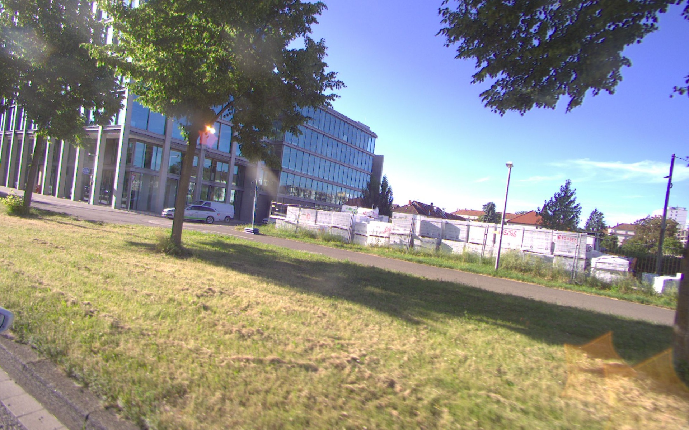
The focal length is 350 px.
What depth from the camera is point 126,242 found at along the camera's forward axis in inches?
407

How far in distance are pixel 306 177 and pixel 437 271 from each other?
4100cm

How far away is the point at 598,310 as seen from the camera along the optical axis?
9024mm

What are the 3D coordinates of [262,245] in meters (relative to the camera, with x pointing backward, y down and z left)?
(-14.16, 0.81, 3.36)

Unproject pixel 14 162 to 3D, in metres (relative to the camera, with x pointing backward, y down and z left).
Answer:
(-46.34, -7.83, 43.38)

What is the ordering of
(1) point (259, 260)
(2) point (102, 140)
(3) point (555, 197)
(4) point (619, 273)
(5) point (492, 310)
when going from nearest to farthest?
(5) point (492, 310)
(1) point (259, 260)
(4) point (619, 273)
(3) point (555, 197)
(2) point (102, 140)

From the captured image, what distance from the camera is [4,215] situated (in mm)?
13673

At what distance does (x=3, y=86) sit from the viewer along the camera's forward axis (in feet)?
42.8

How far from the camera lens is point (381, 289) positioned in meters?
8.44

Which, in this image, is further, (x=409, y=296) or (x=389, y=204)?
(x=389, y=204)

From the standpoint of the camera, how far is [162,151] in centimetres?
3550

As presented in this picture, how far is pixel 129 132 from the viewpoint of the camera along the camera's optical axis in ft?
107

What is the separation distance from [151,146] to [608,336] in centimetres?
4141

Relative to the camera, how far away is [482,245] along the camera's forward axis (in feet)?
56.1

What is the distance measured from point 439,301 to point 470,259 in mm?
8890

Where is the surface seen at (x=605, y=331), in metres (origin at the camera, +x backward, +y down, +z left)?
(-7.01, 2.05, -5.14)

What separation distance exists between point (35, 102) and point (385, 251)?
15313 millimetres

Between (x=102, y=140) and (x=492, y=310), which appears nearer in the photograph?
(x=492, y=310)

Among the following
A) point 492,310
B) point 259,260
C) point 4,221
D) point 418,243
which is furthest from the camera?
point 418,243

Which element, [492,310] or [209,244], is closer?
[492,310]

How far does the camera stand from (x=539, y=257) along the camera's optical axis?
1509 cm

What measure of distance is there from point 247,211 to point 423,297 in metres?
40.0

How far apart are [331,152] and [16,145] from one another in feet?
138
